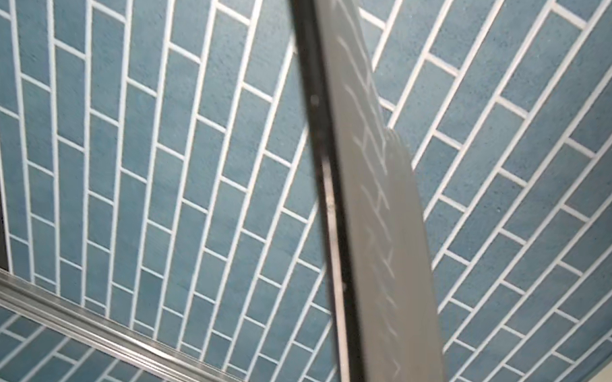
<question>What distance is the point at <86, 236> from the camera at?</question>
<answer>That's 30 in.</answer>
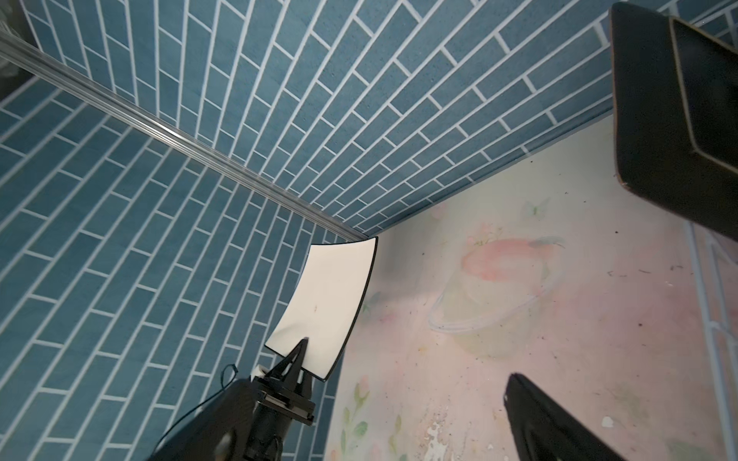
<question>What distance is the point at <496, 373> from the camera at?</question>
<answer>That's 16 in.</answer>
